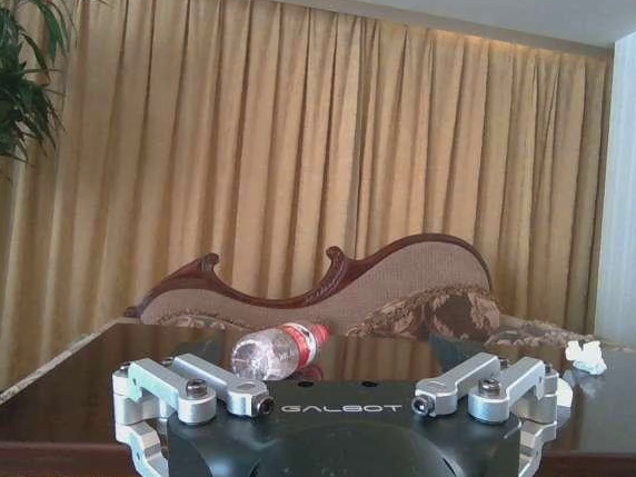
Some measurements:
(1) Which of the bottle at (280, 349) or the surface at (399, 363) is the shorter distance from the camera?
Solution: bottle at (280, 349)
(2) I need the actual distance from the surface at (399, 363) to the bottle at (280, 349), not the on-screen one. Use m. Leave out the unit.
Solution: 0.22
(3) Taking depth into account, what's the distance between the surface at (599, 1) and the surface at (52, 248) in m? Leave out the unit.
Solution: 3.00
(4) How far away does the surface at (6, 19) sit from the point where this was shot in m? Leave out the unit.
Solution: 1.69
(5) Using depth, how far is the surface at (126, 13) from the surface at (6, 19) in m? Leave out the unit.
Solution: 0.77
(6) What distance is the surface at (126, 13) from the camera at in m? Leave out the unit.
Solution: 2.34
